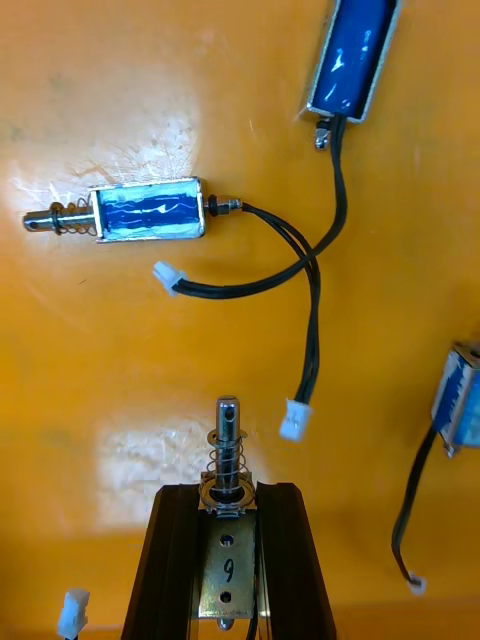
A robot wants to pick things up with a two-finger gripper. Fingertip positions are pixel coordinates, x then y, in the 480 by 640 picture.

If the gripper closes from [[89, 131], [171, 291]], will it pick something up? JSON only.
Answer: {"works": true}

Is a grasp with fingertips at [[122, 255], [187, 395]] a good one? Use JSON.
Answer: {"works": false, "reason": "finger_hits_object"}

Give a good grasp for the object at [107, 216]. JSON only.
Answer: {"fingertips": [[126, 142], [148, 276]]}

